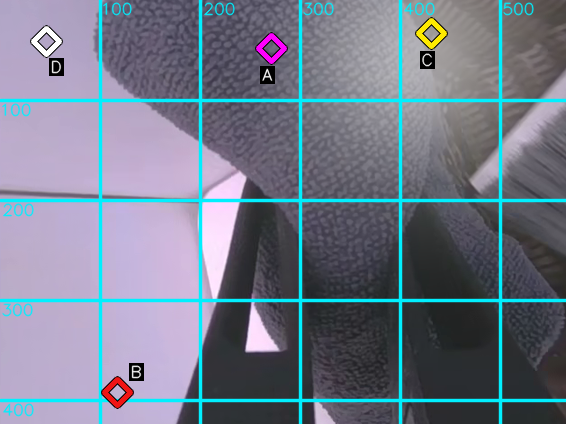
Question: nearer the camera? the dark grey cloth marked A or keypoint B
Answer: Of the dark grey cloth marked A and keypoint B, the lower depth value goes to the dark grey cloth marked A.

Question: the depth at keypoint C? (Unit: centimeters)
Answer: The range from the camera to keypoint C is 28.6cm.

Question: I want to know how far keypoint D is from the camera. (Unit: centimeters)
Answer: In camera coordinates, keypoint D has a depth of 26.7cm.

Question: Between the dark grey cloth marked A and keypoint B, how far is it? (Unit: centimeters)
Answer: The straight-line distance between keypoint B and the dark grey cloth marked A is 37.3cm.

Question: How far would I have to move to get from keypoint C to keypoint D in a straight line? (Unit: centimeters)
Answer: Straight-line distance, keypoint C to keypoint D: 18.5cm.

